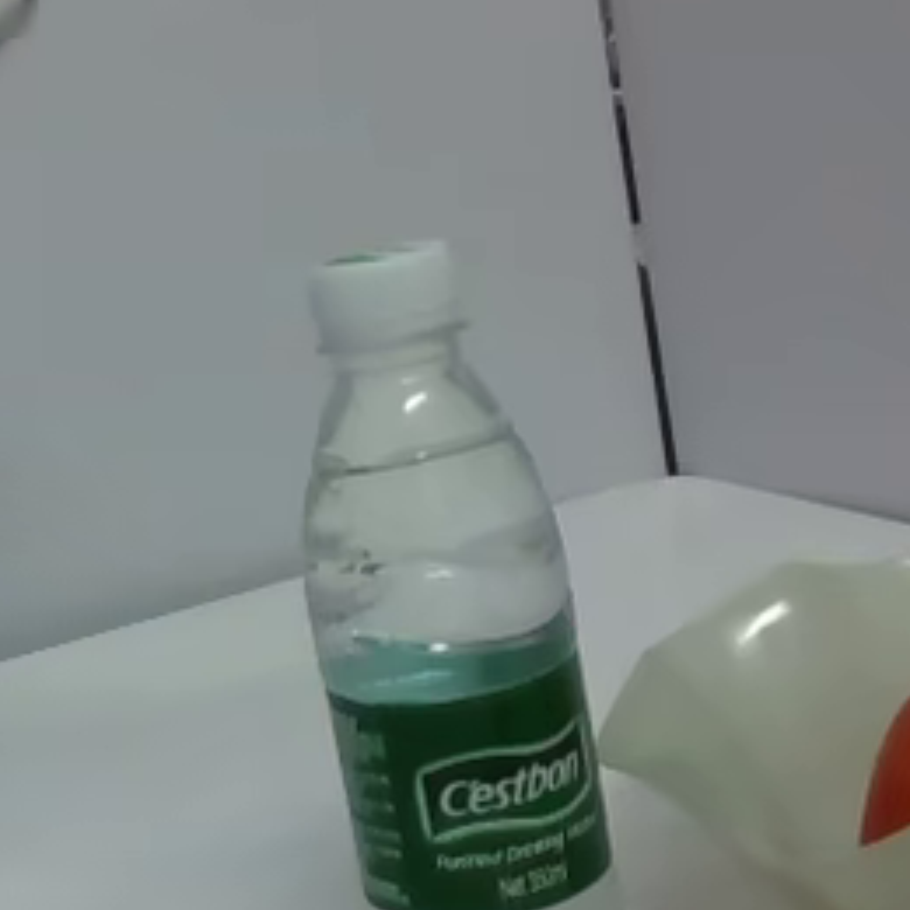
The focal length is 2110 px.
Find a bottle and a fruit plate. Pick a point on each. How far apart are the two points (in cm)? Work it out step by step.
Bottle: at (435, 544), depth ≈ 46.7 cm
Fruit plate: at (754, 719), depth ≈ 56.1 cm
Difference in the image plane ≈ 10.6 cm
Depth difference = 56.1 − 46.7 = 9.4 cm
Total distance = √(difference in the image plane² + depth difference²) = √(10.6² + 9.4²) = 14.2 cm
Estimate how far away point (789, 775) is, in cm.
55.2
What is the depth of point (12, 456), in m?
0.89
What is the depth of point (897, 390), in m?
0.80
